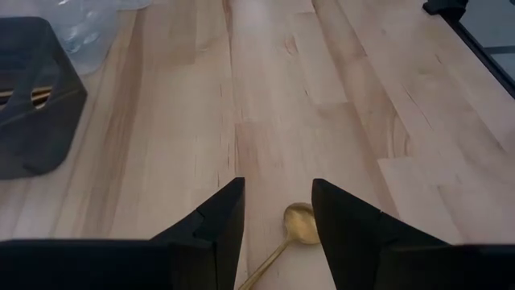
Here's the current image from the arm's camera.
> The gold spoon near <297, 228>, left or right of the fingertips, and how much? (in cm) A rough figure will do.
2 centimetres right
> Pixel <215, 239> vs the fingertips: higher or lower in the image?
lower
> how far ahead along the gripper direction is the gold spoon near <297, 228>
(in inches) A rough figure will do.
about 3 inches
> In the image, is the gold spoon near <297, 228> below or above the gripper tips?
below
